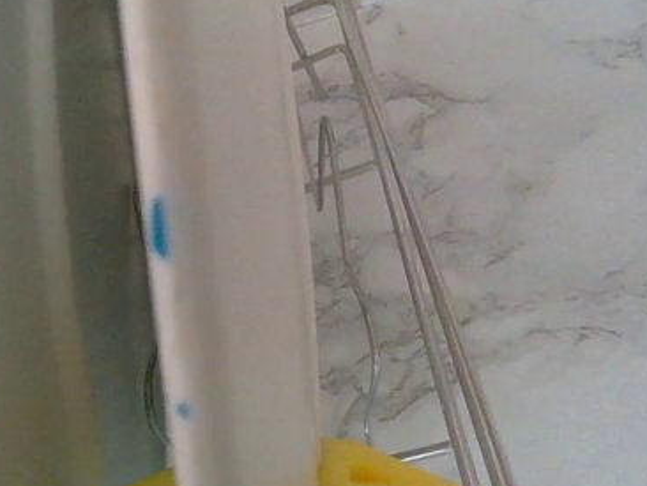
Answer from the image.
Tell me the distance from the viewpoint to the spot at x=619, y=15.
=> The depth is 11.4 in.
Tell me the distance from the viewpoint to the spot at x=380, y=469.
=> The depth is 3.3 in.
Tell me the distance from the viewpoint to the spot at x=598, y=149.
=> The depth is 10.7 in.
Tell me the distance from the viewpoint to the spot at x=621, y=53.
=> The depth is 11.1 in.
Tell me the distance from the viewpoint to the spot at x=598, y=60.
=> The depth is 11.2 in.
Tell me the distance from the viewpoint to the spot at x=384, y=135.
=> The depth is 11.9 in.
